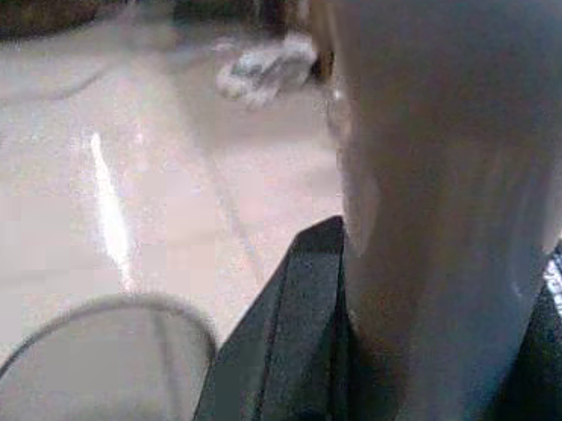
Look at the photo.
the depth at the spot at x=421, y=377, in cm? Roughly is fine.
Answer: 6 centimetres
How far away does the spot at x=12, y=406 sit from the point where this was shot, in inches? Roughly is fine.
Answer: 28 inches
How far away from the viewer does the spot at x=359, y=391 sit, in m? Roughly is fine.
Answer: 0.07 metres
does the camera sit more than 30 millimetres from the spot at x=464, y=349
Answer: Yes
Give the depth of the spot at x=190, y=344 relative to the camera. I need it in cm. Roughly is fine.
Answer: 76 centimetres
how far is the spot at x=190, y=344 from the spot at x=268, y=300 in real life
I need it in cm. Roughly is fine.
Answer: 72 centimetres
